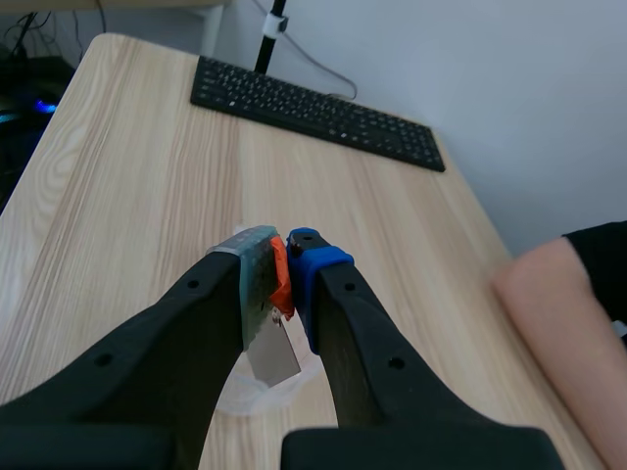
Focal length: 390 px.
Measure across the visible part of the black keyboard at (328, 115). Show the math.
Physical span ≈ 40.7 cm
Opposite edges: (195, 79), (436, 145)
Span in the image = sqrt((436 - 195)^2 + (145 - 79)^2) = 250 px
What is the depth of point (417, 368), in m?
0.065
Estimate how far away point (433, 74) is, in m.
0.710
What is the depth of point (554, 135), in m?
0.654
